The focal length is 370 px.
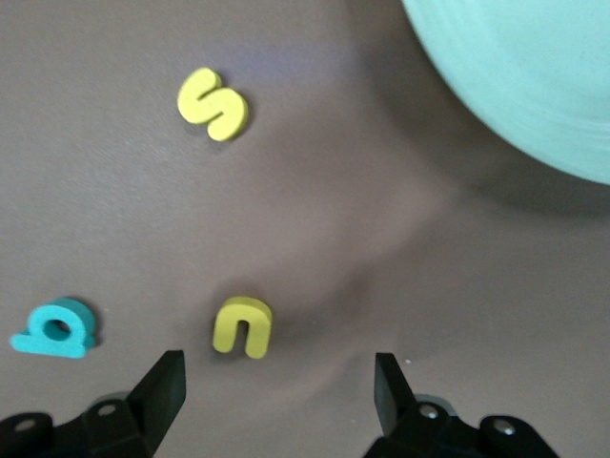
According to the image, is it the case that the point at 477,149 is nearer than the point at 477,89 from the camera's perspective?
No

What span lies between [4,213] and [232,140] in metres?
0.10

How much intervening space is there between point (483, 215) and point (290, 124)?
0.09 meters

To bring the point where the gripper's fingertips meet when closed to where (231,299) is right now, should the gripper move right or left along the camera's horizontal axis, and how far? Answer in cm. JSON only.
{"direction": "left", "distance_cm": 2.2}

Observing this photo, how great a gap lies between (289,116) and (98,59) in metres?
0.07

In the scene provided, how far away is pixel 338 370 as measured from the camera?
168 millimetres

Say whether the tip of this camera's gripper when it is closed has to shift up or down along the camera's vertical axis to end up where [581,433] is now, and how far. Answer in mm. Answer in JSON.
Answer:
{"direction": "down", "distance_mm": 37}

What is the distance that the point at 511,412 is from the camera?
0.566 ft

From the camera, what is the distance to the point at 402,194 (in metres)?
0.15

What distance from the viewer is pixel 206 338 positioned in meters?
0.17

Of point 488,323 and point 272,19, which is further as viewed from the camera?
point 488,323

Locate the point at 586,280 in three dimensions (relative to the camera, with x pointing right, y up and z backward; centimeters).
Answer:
(11.9, -2.1, -15.5)

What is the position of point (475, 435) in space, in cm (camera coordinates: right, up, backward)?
(4.8, -5.8, -10.4)

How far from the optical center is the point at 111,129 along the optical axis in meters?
0.14

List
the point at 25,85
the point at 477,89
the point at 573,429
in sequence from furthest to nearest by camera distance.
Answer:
1. the point at 573,429
2. the point at 25,85
3. the point at 477,89

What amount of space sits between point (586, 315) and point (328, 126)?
5.45 inches

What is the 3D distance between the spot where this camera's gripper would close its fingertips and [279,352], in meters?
0.006

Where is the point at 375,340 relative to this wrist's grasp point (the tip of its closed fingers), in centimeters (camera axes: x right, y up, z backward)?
(4.1, 1.1, 0.0)

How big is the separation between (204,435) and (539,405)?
160 millimetres

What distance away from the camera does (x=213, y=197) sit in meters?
0.15

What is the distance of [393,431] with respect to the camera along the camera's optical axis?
0.10m

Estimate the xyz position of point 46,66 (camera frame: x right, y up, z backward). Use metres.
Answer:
(-0.099, 0.062, -0.138)

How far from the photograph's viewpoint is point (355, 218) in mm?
151

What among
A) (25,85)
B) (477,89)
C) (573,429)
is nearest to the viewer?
(477,89)

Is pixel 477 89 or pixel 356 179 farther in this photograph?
pixel 356 179

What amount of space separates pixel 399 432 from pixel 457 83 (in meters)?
0.10

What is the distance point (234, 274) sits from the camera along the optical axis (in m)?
0.16
